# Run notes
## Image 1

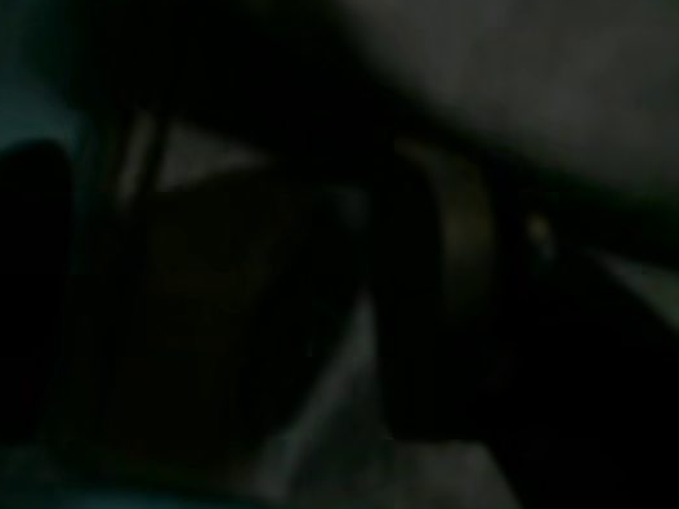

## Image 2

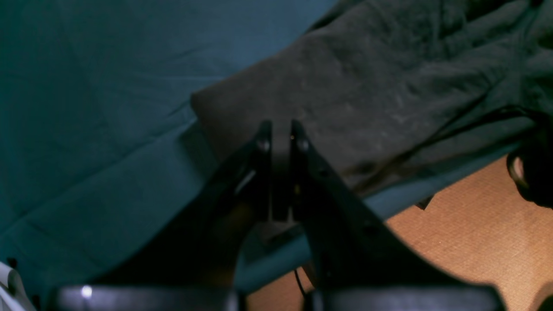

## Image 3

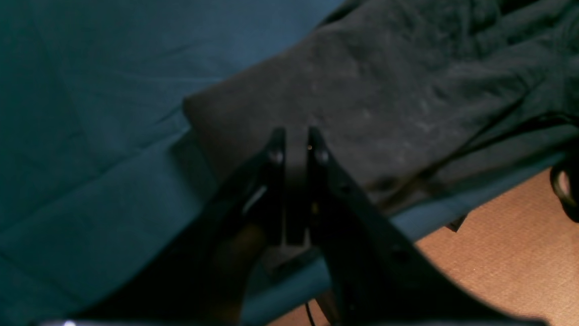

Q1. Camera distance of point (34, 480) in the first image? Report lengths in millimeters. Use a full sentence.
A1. The distance from the camera to point (34, 480) in the first image comes out to 125 millimetres.

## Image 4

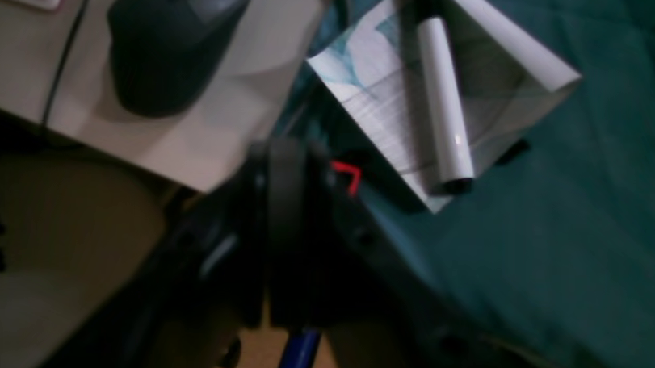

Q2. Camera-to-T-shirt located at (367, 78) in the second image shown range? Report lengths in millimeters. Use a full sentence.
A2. The T-shirt located at (367, 78) in the second image shown is at a depth of 176 millimetres.

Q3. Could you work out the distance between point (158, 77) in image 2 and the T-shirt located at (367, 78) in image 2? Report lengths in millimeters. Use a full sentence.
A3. The 3D distance between point (158, 77) in image 2 and the T-shirt located at (367, 78) in image 2 comes to 190 millimetres.

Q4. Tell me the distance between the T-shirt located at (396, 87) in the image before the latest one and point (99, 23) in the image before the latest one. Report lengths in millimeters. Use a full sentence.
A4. The straight-line distance between the T-shirt located at (396, 87) in the image before the latest one and point (99, 23) in the image before the latest one is 248 millimetres.

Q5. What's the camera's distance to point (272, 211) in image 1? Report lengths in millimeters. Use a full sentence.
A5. The depth of point (272, 211) in image 1 is 121 millimetres.

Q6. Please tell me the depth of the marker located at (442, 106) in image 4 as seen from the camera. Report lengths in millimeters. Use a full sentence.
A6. From where the picture was taken, the marker located at (442, 106) in image 4 is about 255 millimetres away.

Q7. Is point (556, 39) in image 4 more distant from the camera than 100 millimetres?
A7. Yes

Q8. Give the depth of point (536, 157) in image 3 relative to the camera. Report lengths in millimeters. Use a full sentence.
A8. The z-distance from the camera to point (536, 157) in image 3 is 185 millimetres.

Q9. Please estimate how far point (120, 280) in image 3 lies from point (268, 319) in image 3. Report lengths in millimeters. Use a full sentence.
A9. The estimated distance from point (268, 319) in image 3 to point (120, 280) in image 3 is 124 millimetres.

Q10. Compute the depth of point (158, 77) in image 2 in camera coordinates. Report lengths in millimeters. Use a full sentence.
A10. The scene depth at point (158, 77) in image 2 is 226 millimetres.

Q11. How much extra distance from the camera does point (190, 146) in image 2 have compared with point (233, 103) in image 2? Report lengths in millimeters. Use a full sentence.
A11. The depth of point (190, 146) in image 2 exceeds that of point (233, 103) in image 2 by 57 millimetres.

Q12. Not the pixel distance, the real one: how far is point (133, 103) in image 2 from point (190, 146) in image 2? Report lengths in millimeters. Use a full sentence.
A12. The 3D distance between point (133, 103) in image 2 and point (190, 146) in image 2 comes to 73 millimetres.

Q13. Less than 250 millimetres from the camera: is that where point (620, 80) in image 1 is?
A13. Yes

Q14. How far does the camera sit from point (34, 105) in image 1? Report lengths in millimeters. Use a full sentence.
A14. Point (34, 105) in image 1 sits 126 millimetres from the camera.

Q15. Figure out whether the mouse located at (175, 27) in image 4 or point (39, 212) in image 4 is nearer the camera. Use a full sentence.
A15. Comparing how far point (39, 212) in image 4 and the mouse located at (175, 27) in image 4 are from the camera, the nearer is the mouse located at (175, 27) in image 4.

